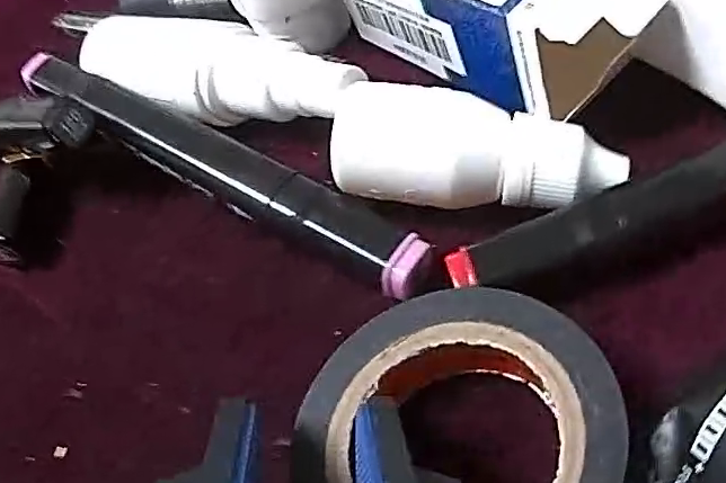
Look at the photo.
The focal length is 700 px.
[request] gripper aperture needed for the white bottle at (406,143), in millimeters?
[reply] 22 mm
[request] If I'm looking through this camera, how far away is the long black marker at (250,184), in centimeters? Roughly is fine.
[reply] The depth is 16 cm.
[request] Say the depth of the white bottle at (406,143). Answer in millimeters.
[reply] Close to 148 mm.
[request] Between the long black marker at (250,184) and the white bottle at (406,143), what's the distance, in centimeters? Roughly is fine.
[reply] About 4 cm apart.
